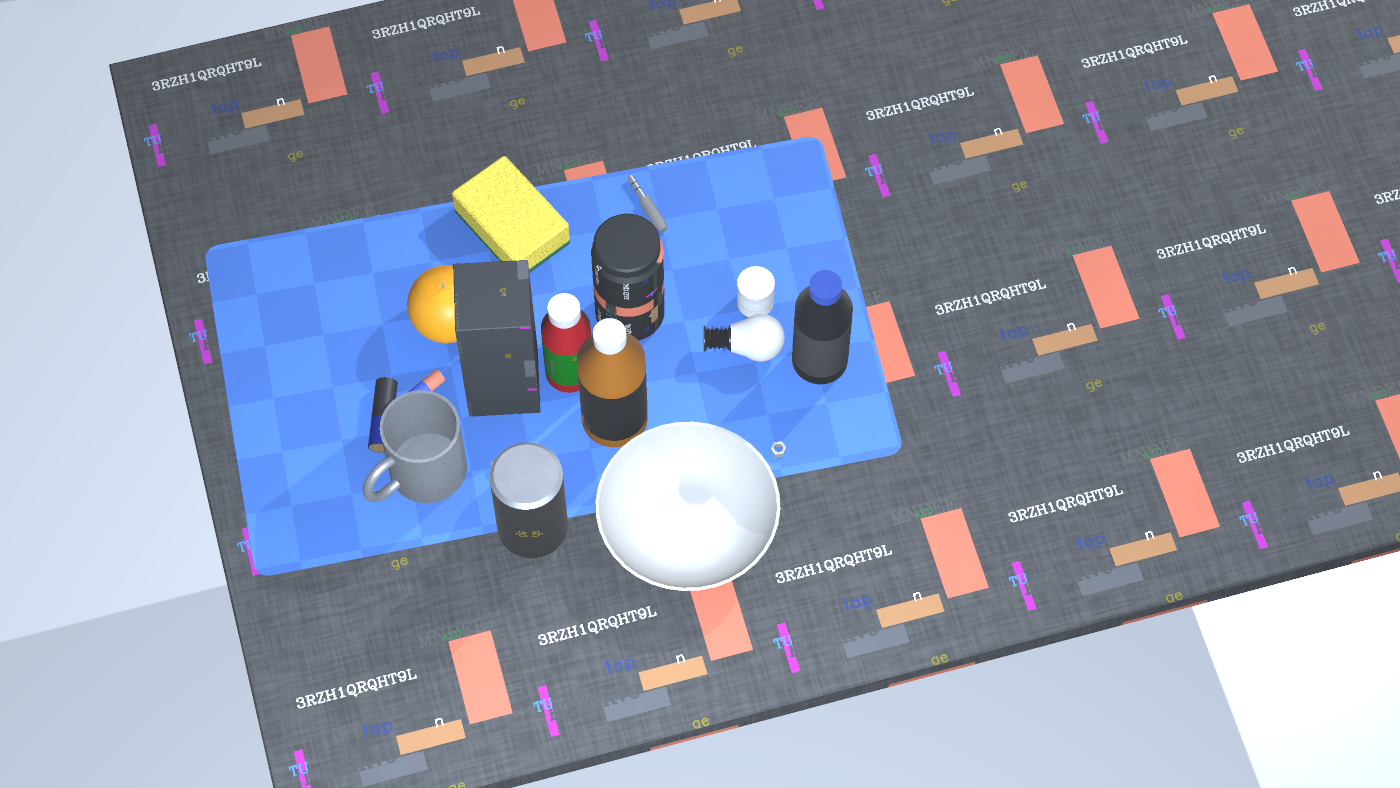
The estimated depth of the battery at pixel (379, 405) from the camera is 9.2 ft.
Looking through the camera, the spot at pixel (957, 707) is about 11.8 ft away.
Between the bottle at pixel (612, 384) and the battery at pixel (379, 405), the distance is 0.8 ft.
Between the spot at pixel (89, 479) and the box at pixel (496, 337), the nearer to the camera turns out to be the box at pixel (496, 337).
